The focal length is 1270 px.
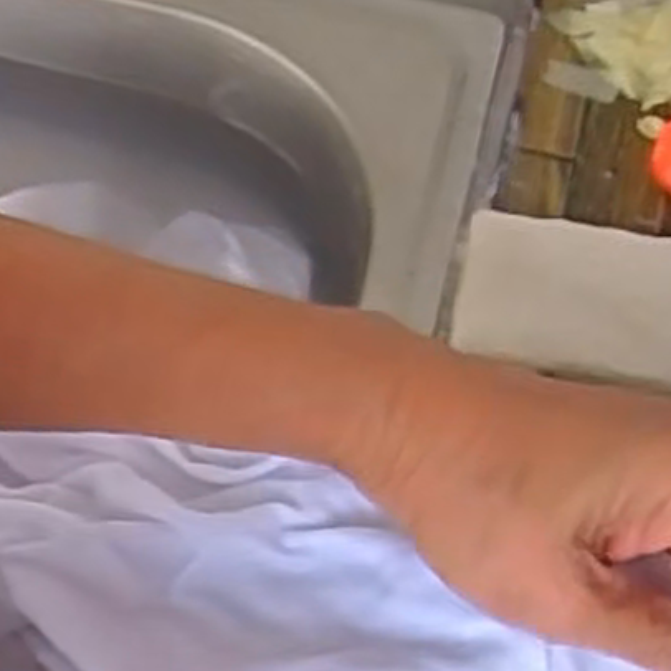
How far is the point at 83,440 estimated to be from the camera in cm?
43.6

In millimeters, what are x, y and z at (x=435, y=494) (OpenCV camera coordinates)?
(24, 38, 304)

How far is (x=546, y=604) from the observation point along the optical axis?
0.30m

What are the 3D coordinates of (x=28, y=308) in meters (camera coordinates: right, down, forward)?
(-0.074, -0.007, 0.303)

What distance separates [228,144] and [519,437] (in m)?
0.27

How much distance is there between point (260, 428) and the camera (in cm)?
30.9

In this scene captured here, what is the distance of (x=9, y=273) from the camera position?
30.2 centimetres

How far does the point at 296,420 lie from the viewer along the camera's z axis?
30.7 centimetres

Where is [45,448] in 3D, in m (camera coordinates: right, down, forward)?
(-0.101, 0.039, 0.436)

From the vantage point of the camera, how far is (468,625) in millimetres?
339

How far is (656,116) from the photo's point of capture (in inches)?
19.32

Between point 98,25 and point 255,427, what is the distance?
272 millimetres

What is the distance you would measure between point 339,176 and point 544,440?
0.704 feet

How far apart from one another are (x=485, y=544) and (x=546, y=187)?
0.658 feet

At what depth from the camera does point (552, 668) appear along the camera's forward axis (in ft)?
1.08

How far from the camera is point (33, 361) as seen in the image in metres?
0.30
